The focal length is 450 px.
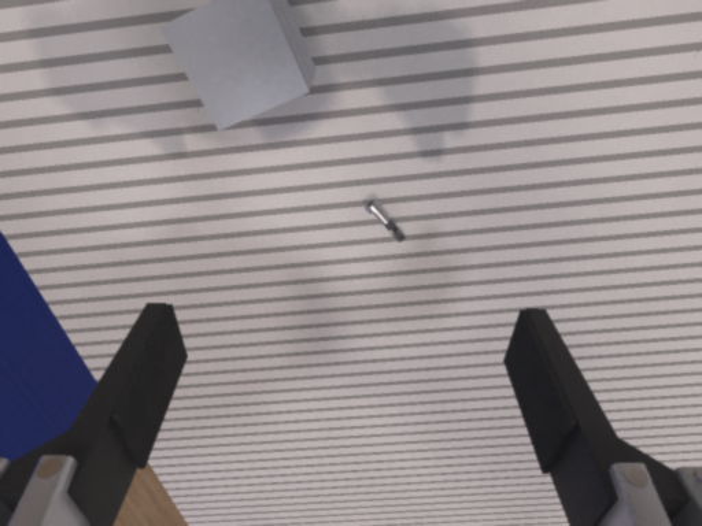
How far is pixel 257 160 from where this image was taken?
212 millimetres

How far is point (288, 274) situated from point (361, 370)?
88 millimetres

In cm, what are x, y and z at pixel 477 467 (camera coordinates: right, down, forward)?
(10.1, 16.3, 35.7)

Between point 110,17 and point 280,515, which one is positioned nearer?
point 110,17

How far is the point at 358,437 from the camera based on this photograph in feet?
1.099

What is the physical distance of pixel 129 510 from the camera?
2186mm

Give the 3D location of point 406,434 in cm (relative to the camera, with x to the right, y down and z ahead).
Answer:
(4.1, 12.8, 33.3)

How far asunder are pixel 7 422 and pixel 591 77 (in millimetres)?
811

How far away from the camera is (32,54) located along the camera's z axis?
18.6 centimetres

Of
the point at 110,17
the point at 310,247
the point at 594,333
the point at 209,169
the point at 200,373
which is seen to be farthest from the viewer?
the point at 200,373

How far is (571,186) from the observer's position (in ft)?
0.720

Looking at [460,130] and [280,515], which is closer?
[460,130]

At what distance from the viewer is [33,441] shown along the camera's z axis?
68.9 cm

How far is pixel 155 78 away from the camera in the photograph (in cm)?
19.2

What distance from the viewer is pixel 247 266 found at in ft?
0.810

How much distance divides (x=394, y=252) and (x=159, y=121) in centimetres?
13.0

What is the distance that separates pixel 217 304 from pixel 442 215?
0.452 feet
